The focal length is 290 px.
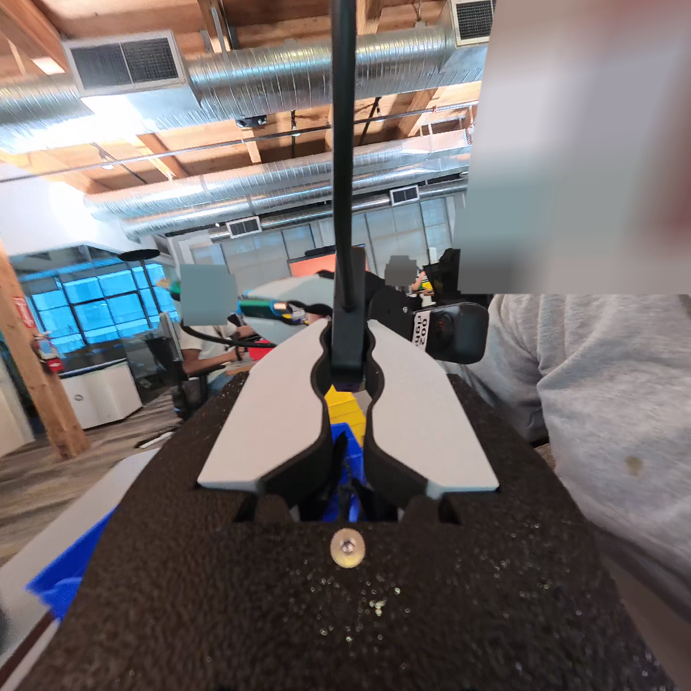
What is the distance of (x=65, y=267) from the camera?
14.696ft

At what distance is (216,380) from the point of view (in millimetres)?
2098

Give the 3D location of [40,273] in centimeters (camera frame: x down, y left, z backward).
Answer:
(-109.7, 465.9, -443.5)

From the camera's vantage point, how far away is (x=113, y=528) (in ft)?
0.18

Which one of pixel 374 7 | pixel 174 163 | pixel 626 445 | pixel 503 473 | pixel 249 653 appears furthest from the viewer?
pixel 174 163

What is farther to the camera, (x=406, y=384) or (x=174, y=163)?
(x=174, y=163)

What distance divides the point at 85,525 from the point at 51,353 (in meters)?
3.32

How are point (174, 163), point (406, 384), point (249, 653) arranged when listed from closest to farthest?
point (249, 653)
point (406, 384)
point (174, 163)

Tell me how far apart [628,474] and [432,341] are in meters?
0.18

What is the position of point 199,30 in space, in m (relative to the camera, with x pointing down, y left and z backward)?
(-2.697, 1.250, -2.491)

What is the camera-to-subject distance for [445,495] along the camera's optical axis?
6.2 centimetres

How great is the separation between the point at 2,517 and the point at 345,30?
343.9 cm

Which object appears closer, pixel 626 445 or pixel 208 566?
pixel 208 566

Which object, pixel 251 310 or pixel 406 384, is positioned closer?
pixel 406 384

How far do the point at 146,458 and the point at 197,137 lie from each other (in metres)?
4.52

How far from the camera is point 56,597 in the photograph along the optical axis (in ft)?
0.84

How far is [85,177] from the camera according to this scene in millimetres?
4055

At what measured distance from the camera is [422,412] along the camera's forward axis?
81 millimetres

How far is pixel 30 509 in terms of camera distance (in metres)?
2.10

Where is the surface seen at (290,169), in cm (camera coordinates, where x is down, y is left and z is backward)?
(-256.4, 79.6, -424.0)

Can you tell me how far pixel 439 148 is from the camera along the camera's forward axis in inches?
175.13

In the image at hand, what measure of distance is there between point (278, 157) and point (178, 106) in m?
2.90

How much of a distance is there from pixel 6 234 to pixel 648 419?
5.79 m
